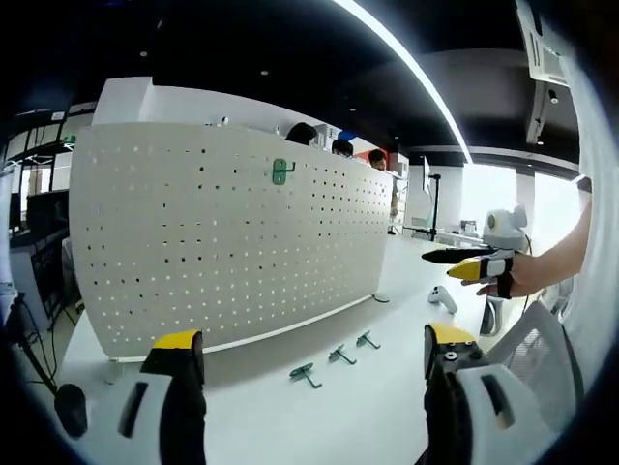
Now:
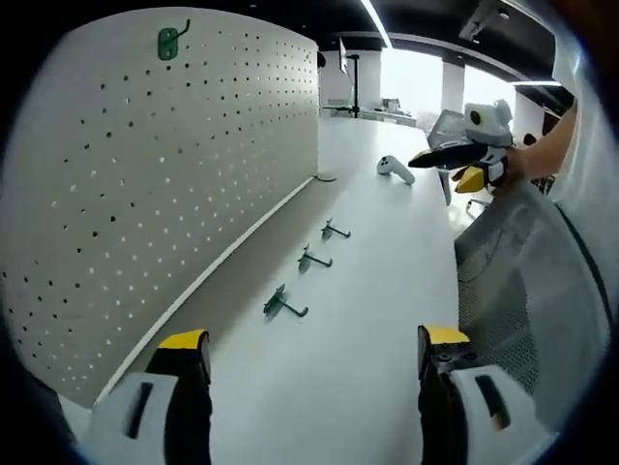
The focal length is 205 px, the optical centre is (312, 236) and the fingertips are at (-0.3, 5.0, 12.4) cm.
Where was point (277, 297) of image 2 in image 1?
[303, 369]
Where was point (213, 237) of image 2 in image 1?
[265, 308]
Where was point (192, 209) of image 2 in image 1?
[257, 281]
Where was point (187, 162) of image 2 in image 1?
[266, 247]
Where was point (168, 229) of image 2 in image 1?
[234, 285]
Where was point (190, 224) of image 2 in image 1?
[252, 290]
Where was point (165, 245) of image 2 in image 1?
[228, 296]
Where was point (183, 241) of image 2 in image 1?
[241, 300]
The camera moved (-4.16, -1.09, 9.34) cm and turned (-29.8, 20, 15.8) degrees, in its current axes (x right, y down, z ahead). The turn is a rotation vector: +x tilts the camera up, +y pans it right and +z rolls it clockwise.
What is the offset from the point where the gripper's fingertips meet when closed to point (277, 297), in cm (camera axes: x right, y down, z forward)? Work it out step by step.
Match in image 1: (303, 369)
Lens distortion: too large to triangulate
Depth by eye ≈ 23.8 cm
Right of the camera ≈ -4.3 cm
Down from the camera ≈ 7.3 cm
From the fingertips = (right, down, depth) - fingertips = (-4.3, 7.3, 23.8) - (-0.3, 5.0, 12.4) = (-4.0, 2.3, 11.4) cm
If I closed now, would that point be between the fingertips? no
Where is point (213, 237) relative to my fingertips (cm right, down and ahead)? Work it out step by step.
Match in image 1: (265, 308)
Lens distortion: too large to triangulate
Depth by eye ≈ 27.3 cm
Right of the camera ≈ -14.4 cm
Down from the camera ≈ 0.2 cm
From the fingertips = (right, down, depth) - fingertips = (-14.4, 0.2, 27.3) - (-0.3, 5.0, 12.4) = (-14.1, -4.8, 14.9) cm
If I closed now, would that point be between the fingertips? no
